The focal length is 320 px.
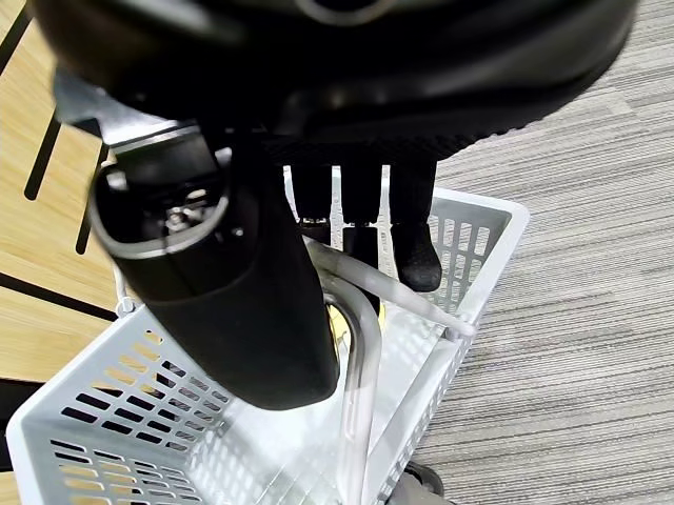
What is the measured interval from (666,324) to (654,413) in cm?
15.4

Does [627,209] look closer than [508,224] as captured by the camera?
No

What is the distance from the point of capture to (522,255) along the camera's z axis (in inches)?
25.31

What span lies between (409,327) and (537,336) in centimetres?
34.2

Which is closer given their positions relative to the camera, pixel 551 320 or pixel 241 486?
pixel 241 486

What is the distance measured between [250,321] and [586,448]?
638 mm

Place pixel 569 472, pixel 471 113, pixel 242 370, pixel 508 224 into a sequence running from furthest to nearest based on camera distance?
pixel 569 472
pixel 508 224
pixel 242 370
pixel 471 113

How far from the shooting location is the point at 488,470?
49.8 centimetres

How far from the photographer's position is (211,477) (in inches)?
13.06

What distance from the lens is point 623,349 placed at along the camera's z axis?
529mm

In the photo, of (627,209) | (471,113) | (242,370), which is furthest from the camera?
(627,209)

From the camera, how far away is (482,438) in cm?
51.8

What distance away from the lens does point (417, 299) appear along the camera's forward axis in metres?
0.133

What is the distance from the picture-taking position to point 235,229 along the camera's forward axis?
55 millimetres

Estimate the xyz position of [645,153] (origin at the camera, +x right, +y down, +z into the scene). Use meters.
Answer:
(0.674, -0.239, 0.685)

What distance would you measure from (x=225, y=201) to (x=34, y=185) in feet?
2.010

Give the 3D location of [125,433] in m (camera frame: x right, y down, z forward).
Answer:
(-0.197, 0.160, 0.297)

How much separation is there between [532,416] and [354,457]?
0.525 meters

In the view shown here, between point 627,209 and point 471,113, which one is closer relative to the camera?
point 471,113

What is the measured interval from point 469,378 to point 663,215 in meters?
0.507

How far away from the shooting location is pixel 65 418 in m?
0.259

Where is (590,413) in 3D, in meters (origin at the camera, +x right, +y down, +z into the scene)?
(0.403, 0.240, 0.501)

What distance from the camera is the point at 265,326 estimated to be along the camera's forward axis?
0.068 metres
